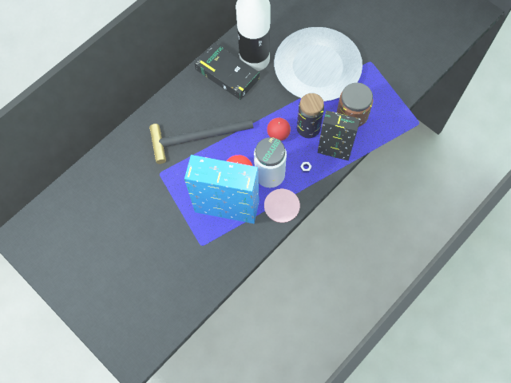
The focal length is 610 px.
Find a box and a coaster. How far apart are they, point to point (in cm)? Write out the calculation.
Box: pixel (338, 135), depth ≈ 152.7 cm
Coaster: pixel (282, 205), depth ≈ 159.1 cm
Gap in the image plane ≈ 22.5 cm
Depth gap = 159.1 - 152.7 = 6.4 cm
Straight-line distance = √(gap in the image plane² + depth gap²) = √(22.5² + 6.4²) = 23.4 cm
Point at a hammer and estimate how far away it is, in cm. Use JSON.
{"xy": [192, 136], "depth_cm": 164.9}
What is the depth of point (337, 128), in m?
1.50
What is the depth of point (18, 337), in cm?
225.7
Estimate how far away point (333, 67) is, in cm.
174.9
